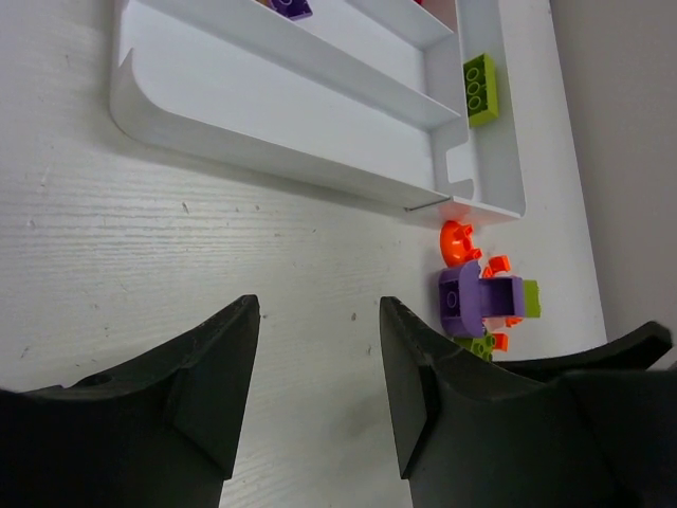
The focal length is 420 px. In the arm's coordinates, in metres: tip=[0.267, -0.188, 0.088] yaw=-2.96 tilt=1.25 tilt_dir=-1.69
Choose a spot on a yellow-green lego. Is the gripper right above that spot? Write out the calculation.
Yellow-green lego: at (480, 69)
Spot straight below the gripper: (216, 322)
Gap right in the image ≈ 0.248 m
Gap up in the image ≈ 0.266 m
Image right, in the arm's axes = (cos(yaw), sin(yaw)) = (cos(-2.96), sin(-2.96)) = (-0.984, -0.181)
Image up, in the arm's axes = (-sin(yaw), cos(yaw)) = (0.181, -0.984)
Move = gap right × image right + gap up × image up = 0.248 × (-0.984, -0.181) + 0.266 × (0.181, -0.984) = (-0.196, -0.307) m
Target = tip + move = (0.267, -0.188) + (-0.196, -0.307) = (0.071, -0.495) m
Distance to move = √((-0.196)² + (-0.307)²) = 0.364 m
Lined up (within 0.02 m)? 0.364 ≥ 0.02, so no
